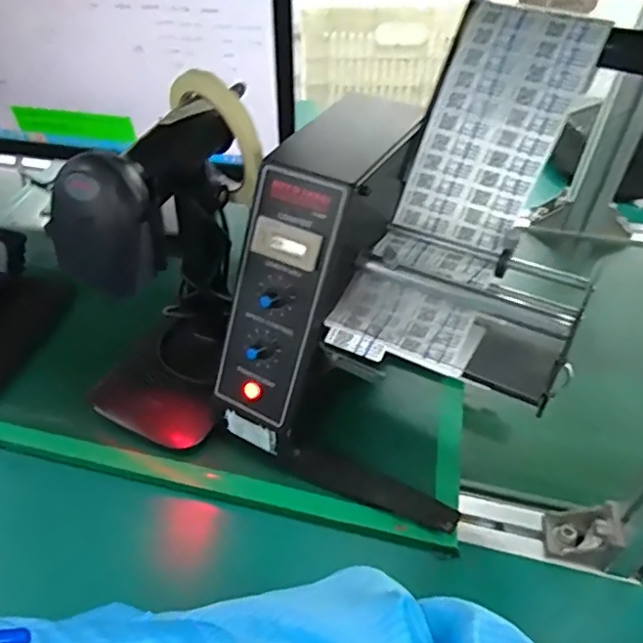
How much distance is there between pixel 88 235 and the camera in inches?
13.46

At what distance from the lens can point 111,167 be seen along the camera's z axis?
338 millimetres

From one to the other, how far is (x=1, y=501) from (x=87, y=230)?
0.266 metres

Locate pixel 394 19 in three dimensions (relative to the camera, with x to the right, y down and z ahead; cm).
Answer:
(16.4, -70.0, 138.1)

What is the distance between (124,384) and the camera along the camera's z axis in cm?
51.4

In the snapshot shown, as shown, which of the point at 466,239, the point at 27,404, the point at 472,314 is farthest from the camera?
the point at 27,404

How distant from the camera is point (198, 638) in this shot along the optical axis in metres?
0.269

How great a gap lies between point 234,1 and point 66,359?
36.9 centimetres

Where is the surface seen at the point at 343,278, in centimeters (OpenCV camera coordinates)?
(1.4, -2.9, 39.9)

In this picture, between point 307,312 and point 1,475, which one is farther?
point 1,475

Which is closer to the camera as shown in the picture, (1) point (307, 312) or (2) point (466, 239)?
(1) point (307, 312)

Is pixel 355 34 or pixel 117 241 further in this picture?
pixel 355 34

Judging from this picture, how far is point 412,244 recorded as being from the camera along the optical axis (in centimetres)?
43.2

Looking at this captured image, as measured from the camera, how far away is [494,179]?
0.425 metres

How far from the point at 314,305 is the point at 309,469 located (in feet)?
0.479

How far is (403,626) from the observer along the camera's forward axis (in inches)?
11.37

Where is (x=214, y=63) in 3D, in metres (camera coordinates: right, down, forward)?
(-0.113, -0.269, 0.600)

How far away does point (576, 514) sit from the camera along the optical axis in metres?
0.447

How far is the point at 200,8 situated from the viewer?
0.541 meters

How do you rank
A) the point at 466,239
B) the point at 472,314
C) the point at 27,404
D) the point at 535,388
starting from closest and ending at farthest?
the point at 535,388, the point at 472,314, the point at 466,239, the point at 27,404

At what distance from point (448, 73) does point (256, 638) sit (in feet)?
1.222

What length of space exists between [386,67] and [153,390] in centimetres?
113.8

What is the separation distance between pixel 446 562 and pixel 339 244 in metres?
0.248
